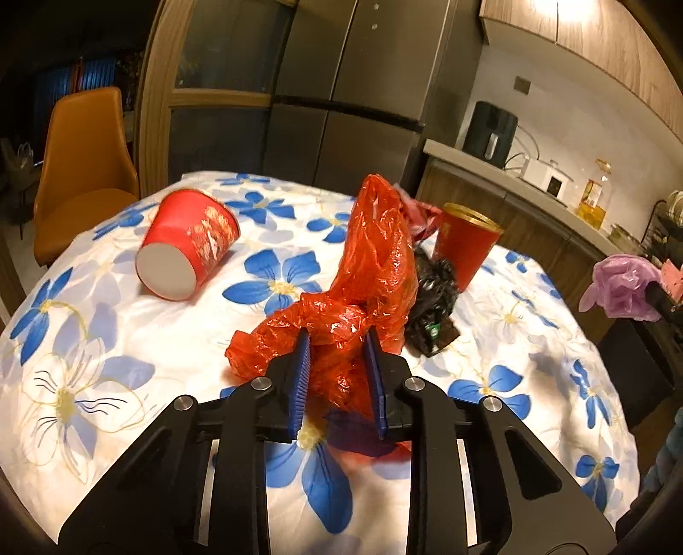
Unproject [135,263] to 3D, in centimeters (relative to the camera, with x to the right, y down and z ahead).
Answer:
(-14.2, -0.6, 14.2)

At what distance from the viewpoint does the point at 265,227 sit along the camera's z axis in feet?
0.96

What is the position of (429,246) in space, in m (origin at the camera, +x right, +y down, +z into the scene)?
(0.133, -0.038, 0.366)

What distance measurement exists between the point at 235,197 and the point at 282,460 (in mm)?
343

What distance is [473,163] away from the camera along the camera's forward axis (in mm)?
760

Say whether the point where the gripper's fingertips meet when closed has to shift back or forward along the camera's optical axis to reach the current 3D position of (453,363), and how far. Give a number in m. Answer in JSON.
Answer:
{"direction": "forward", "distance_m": 0.057}

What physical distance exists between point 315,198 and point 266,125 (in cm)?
97.3

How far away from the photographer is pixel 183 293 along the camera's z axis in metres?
0.16

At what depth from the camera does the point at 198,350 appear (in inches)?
5.54

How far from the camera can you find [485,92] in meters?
0.99

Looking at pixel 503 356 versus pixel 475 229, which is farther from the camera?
pixel 475 229

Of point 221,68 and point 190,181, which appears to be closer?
point 190,181

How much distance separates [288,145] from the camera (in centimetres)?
103.3

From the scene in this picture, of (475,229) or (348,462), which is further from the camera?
(475,229)

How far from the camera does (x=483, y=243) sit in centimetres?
24.1

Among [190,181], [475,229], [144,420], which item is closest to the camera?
[144,420]

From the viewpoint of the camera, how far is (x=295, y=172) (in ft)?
3.48

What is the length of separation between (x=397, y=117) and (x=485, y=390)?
0.83 m

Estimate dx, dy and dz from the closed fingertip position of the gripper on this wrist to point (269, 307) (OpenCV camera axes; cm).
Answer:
(-5.2, -0.8, 6.0)

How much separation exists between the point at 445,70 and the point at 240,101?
33.61 inches

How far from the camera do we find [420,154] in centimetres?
83.8

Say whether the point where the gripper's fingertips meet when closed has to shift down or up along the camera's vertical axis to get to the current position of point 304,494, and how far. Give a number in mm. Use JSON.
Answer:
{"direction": "down", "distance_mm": 71}

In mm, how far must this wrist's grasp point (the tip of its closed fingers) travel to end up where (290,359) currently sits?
42

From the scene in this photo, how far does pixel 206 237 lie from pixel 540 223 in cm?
96.6

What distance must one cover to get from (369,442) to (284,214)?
290 millimetres

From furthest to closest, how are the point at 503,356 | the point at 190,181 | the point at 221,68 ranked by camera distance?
the point at 221,68, the point at 190,181, the point at 503,356

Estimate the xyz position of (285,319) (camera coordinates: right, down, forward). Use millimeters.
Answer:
(-26, 23, 124)
